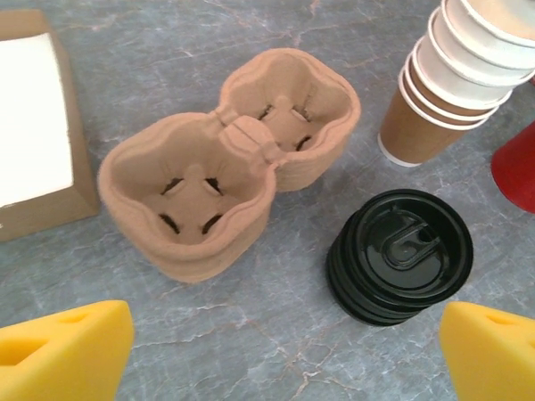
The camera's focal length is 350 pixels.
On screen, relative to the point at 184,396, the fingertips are higher.
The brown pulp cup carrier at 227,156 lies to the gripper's left.
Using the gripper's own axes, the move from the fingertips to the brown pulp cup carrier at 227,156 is 4.3 cm left, 2.1 cm down and 17.5 cm forward.
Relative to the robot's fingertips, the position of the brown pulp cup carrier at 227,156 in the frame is higher.
